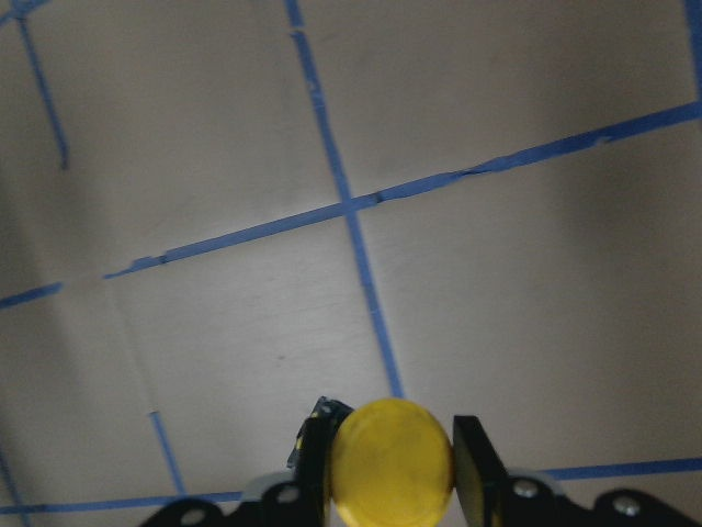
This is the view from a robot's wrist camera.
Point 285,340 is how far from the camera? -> Roughly 434 mm.
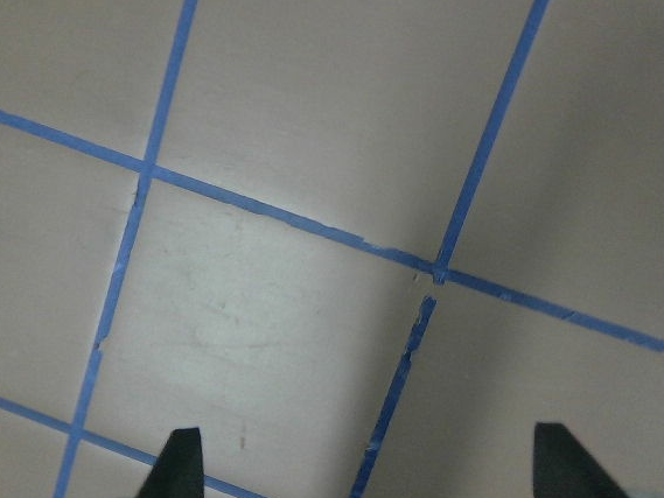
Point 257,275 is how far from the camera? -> Roughly 431 mm.
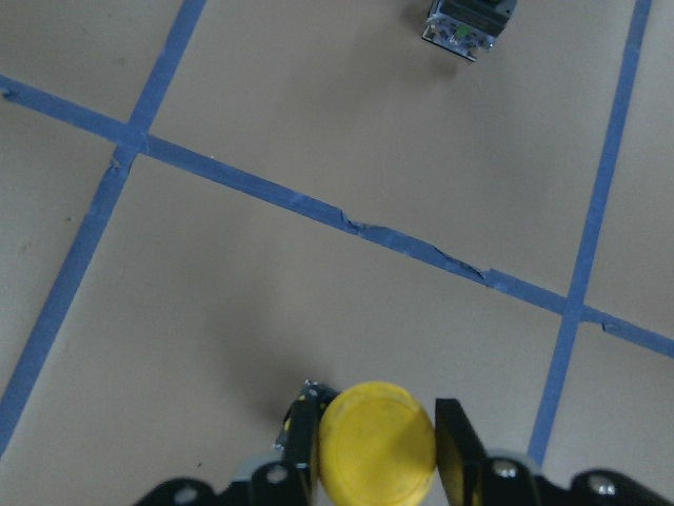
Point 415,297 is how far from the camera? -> Roughly 244 mm.
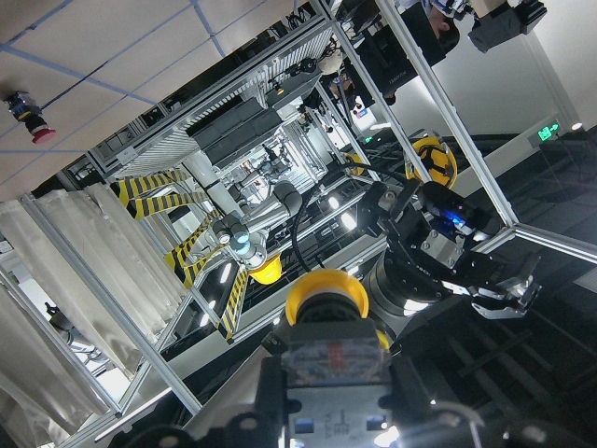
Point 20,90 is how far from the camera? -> Roughly 683 mm.
